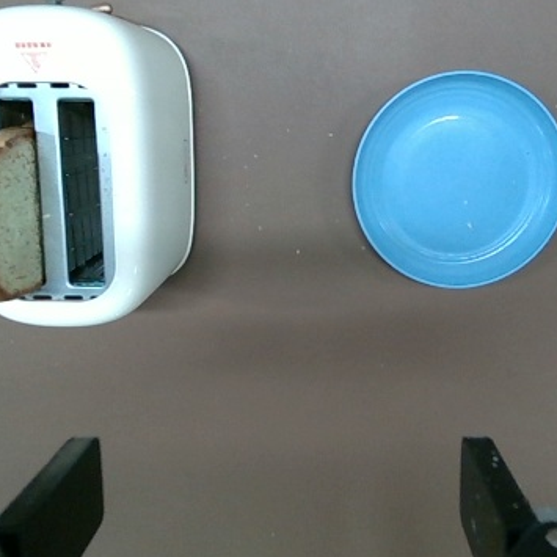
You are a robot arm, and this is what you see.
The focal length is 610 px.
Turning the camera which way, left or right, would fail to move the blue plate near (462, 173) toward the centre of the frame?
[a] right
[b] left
[b]
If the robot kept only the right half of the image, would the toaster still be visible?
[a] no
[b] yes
[a]
